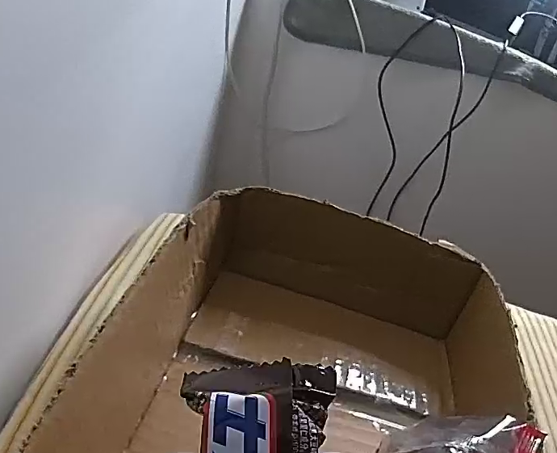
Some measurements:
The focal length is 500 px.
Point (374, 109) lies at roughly 645mm from the camera.
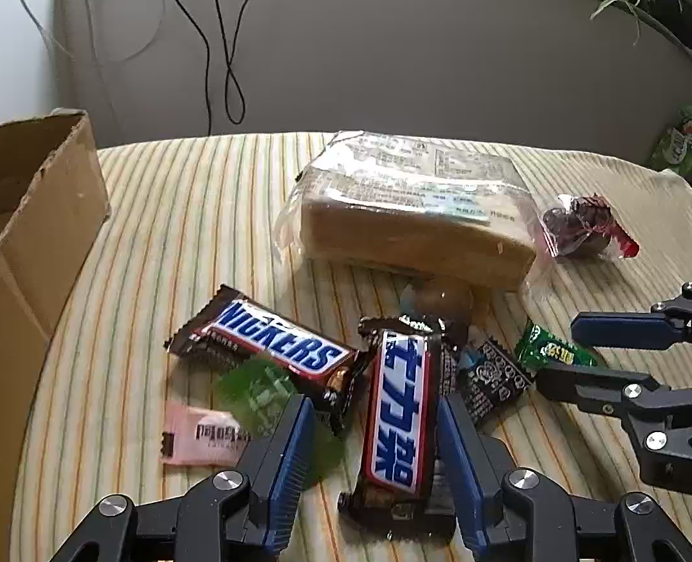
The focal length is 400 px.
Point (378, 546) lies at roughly 110mm from the camera.
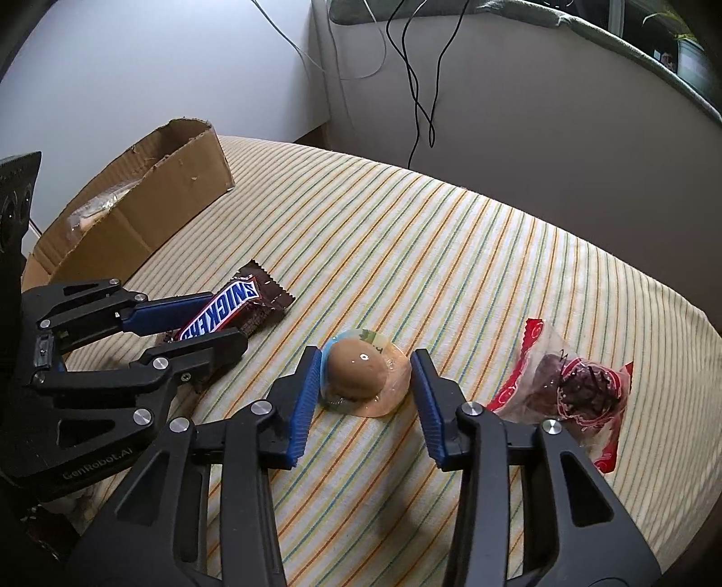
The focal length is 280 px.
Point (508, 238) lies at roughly 165mm from the camera.
